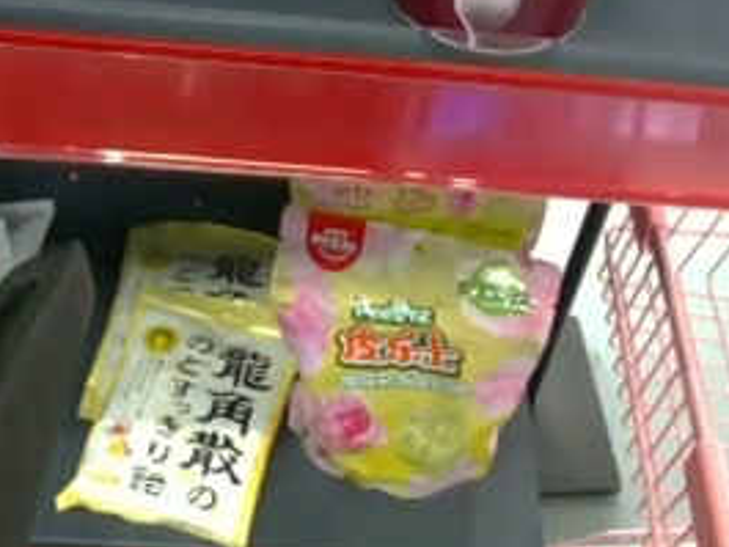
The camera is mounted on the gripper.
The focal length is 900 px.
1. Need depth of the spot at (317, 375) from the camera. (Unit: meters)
~0.580m
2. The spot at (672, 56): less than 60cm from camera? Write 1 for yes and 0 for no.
1
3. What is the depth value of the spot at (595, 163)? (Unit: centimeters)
~30.1cm
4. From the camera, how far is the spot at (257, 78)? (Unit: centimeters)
~28.5cm
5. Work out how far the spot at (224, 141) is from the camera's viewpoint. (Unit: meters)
~0.293m
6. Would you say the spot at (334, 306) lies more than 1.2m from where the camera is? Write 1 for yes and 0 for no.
0
